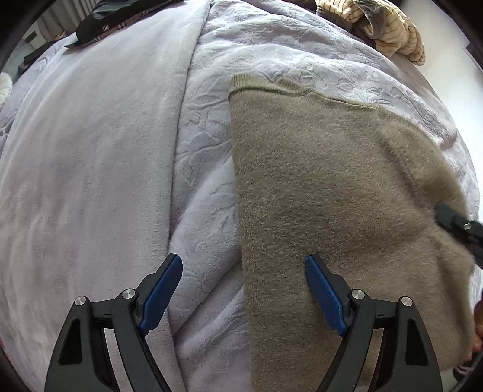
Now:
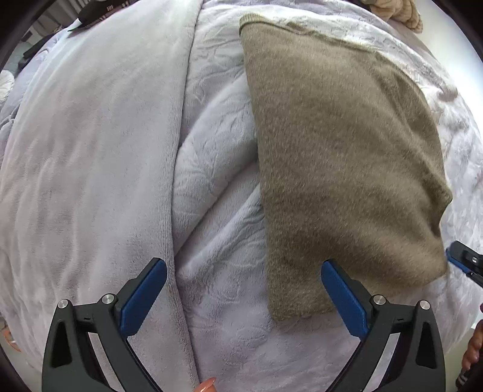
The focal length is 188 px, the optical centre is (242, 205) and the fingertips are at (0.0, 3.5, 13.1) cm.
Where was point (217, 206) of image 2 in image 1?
[208, 299]
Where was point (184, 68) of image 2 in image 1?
[172, 136]
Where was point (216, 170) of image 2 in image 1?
[208, 274]
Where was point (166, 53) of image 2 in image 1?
[154, 111]
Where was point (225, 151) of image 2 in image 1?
[217, 255]
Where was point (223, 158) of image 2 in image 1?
[214, 262]
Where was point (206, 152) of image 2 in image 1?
[197, 256]
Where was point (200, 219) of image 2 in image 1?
[193, 311]
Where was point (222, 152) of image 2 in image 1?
[213, 257]
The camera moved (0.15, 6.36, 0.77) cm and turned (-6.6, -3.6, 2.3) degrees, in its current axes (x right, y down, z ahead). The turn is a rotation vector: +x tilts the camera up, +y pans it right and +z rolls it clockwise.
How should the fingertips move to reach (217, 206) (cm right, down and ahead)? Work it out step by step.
Match in image 1: (208, 299)
Lens distortion: too large to triangulate
Depth by eye ≈ 13.9 cm
Right of the camera = (x - centre x) * depth / focal length = (217 - 242) * 13.9 / 188 = -1.8 cm
Down from the camera = (y - centre y) * depth / focal length = (206 - 205) * 13.9 / 188 = 0.1 cm
From the fingertips = (right, down, depth) - fingertips = (-1.8, 0.1, 13.9) - (0.0, 3.5, 13.1) = (-1.8, -3.4, 0.8) cm
Between the fingers? no
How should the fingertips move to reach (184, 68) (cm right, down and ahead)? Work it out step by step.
Match in image 1: (172, 136)
Lens distortion: too large to triangulate
Depth by eye ≈ 15.4 cm
Right of the camera ≈ -6.3 cm
Down from the camera ≈ -14.8 cm
From the fingertips = (right, down, depth) - fingertips = (-6.3, -14.8, 15.4) - (0.0, 3.5, 13.1) = (-6.3, -18.3, 2.3) cm
Between the fingers? no
